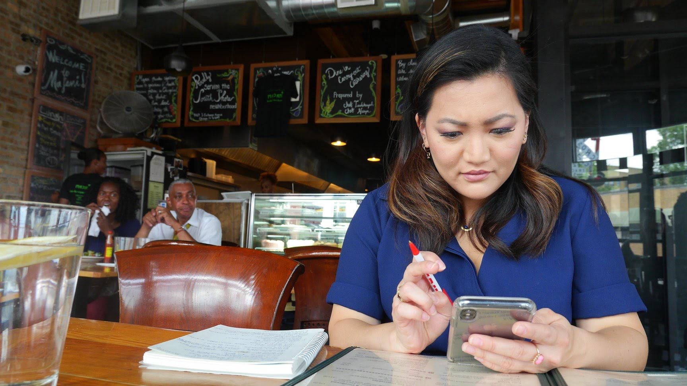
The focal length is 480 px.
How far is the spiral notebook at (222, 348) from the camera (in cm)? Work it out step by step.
Edge pixels: (148, 348), (318, 354)
Actual span ≈ 25.6 cm
Span in pixels = √((318 − 148)² + (354 − 348)²) = 170 px
Depth = focal length × actual span ÷ span in pixels = 480 × 25.6 ÷ 170 = 72.3 cm
